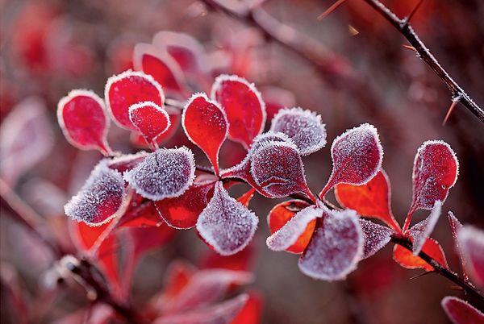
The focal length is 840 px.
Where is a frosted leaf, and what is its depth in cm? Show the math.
Position in the image: (355, 157)
Endpoints: (323, 197), (374, 127)
Span in the image = √((374 - 323)² + (197 - 127)²) = 87 px
Real span ≈ 2.1 cm
Depth = focal length × real span / span in the image = 840 × 2.1 / 87 = 20.3 cm
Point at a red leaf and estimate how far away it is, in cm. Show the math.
Position in the image: (206, 126)
Endpoints: (195, 94), (218, 173)
Span in the image = √((218 - 195)² + (173 - 94)²) = 82 px
Real span ≈ 2.0 cm
Depth = focal length × real span / span in the image = 840 × 2.0 / 82 = 20.5 cm
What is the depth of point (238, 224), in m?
0.194
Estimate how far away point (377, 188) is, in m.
0.219
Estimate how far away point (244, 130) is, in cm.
22.3
